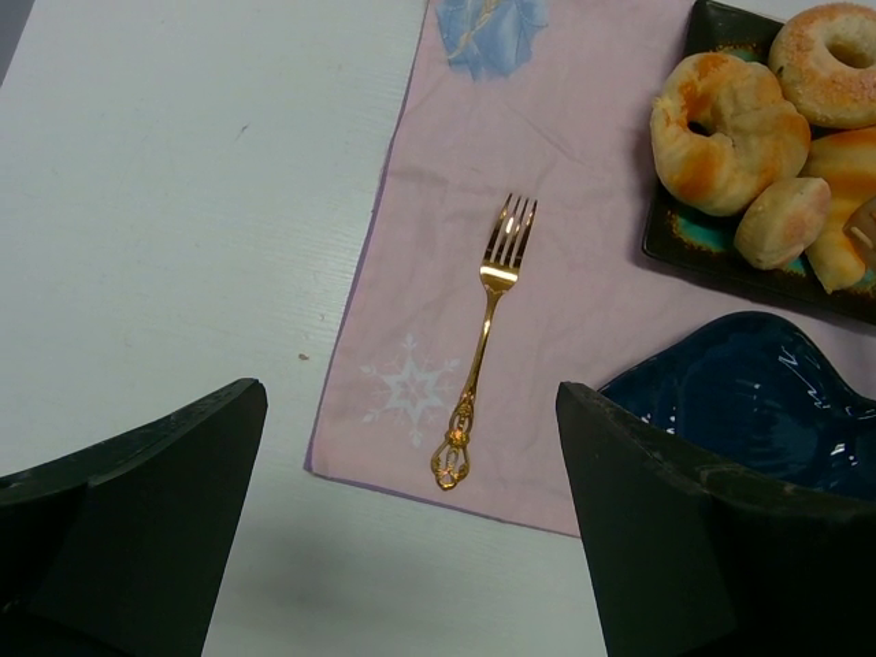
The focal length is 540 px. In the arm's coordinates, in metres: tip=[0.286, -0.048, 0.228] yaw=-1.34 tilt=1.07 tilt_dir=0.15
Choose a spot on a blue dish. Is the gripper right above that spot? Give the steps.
Blue dish: pixel (746, 389)
Where the gripper would land: (379, 416)
Offset right in the image ≈ 0.247 m
Offset up in the image ≈ 0.018 m
Image right, in the arm's axes = (cos(yaw), sin(yaw)) = (cos(-1.34), sin(-1.34)) = (0.229, -0.973)
Image up, in the arm's axes = (-sin(yaw), cos(yaw)) = (0.973, 0.229)
Move = offset right × image right + offset up × image up = 0.247 × (0.229, -0.973) + 0.018 × (0.973, 0.229) = (0.074, -0.236) m
Target = tip + move = (0.286, -0.048) + (0.074, -0.236) = (0.360, -0.284) m
Distance to move = √(0.074² + (-0.236)²) = 0.247 m
Lined up (within 0.02 m)? 0.247 ≥ 0.02, so no
